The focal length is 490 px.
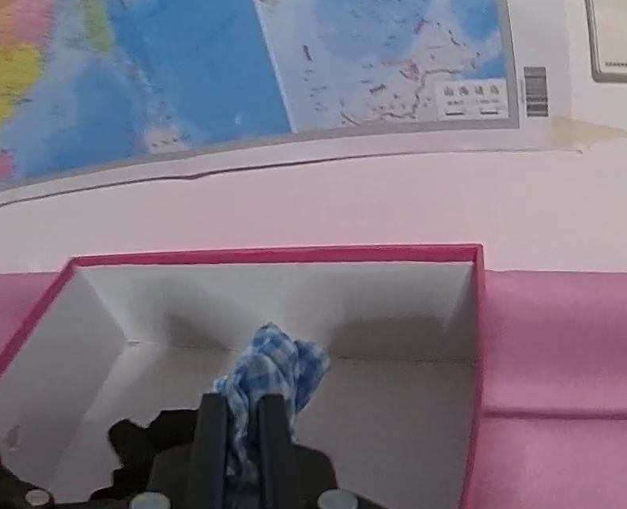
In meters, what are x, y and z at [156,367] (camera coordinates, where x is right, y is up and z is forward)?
(-0.122, -0.088, 0.359)

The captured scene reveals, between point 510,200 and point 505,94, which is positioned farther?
point 510,200

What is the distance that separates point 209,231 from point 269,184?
0.225 ft

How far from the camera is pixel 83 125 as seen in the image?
324 millimetres

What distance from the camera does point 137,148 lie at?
1.063 ft

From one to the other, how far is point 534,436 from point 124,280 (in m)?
0.292

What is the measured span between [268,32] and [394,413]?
23.4cm

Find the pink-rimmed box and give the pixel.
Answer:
(468,394)

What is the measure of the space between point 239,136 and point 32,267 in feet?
0.995

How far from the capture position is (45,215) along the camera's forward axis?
39.6 cm

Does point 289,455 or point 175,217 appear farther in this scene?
point 175,217

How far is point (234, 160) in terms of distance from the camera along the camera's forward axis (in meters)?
0.311

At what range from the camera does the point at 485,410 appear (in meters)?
0.274

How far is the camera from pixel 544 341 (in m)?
0.282

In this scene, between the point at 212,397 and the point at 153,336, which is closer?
the point at 212,397

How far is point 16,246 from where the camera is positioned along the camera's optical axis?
0.438m

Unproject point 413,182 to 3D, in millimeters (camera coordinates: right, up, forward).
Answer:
(61, 43, 289)

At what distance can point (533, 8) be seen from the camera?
0.678 ft
